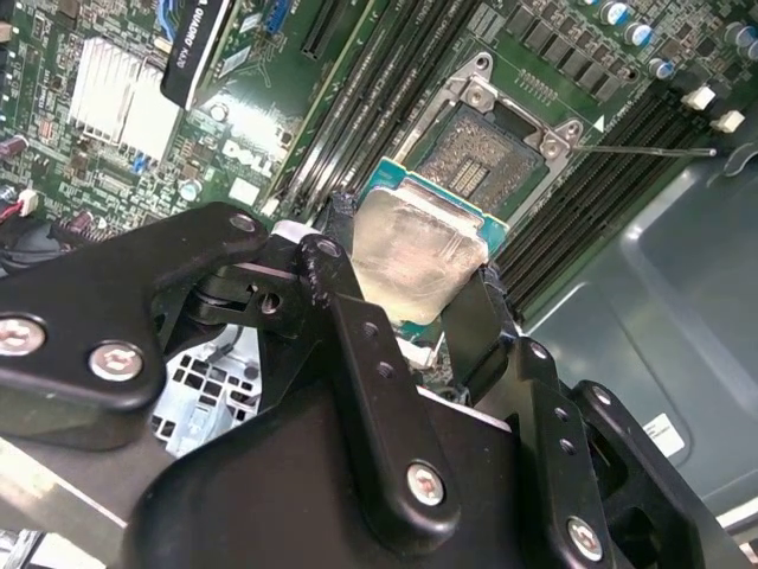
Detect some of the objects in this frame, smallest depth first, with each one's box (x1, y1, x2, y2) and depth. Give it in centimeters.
silver capacitor: [624, 23, 653, 47]; 19.5 cm
silver capacitor: [648, 58, 675, 81]; 20.4 cm
silver heatsink: [69, 38, 180, 160]; 21.2 cm
green motherboard: [1, 0, 758, 236]; 22.1 cm
silver capacitor: [179, 179, 203, 203]; 24.6 cm
black RAM slot: [497, 89, 707, 312]; 24.9 cm
white plastic grid part: [150, 328, 262, 456]; 30.4 cm

